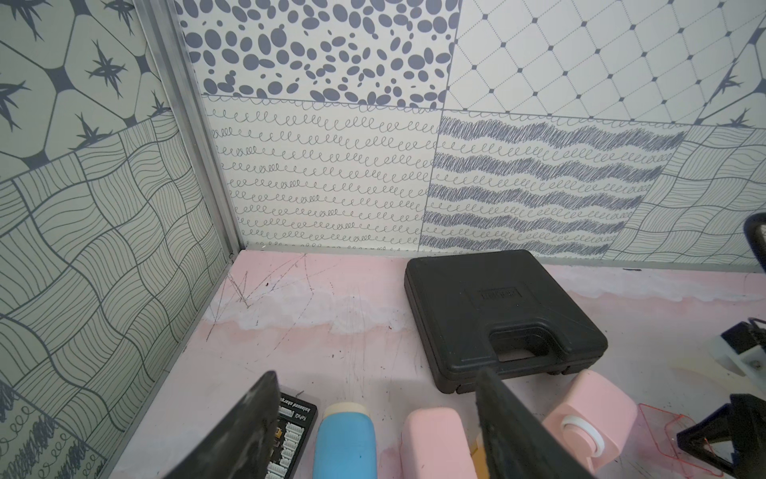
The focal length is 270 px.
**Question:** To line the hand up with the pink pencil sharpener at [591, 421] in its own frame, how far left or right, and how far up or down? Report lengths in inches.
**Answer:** 8.3 inches to the right; 7.3 inches down

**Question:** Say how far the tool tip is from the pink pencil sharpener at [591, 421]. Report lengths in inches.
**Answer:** 11.6 inches

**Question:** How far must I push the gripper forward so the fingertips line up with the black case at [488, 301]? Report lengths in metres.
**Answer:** 0.241 metres

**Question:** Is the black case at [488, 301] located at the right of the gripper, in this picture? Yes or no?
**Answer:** yes

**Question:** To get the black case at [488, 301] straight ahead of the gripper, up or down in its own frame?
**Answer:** down

